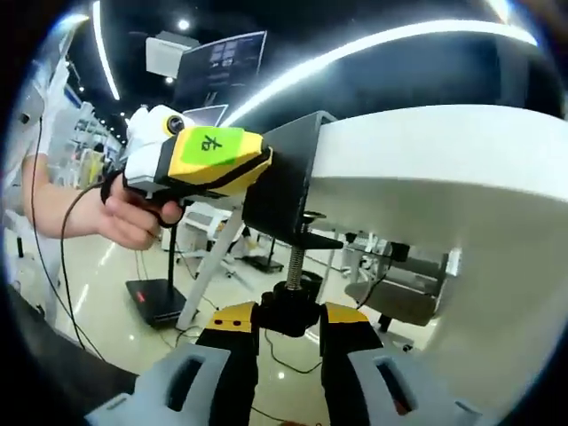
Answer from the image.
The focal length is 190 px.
Could you figure out which of the black metal clamp bracket at pixel (282, 191) and the white counter at pixel (426, 169) is farther away?
Answer:
The black metal clamp bracket.
From where this photo was taken, how far away is the surface at (233, 157)? A rough figure will do.
Answer:
76 millimeters.
What distance is the surface at (205, 87) from the camera at? A rough figure will do.
Answer:
761 millimeters.
Compared with the surface at (415, 97), is the surface at (248, 190) closer to the camera?
Answer:
Yes.
So how far away from us is the surface at (412, 103) in this picture? A rough figure will do.
Answer:
2169 millimeters.
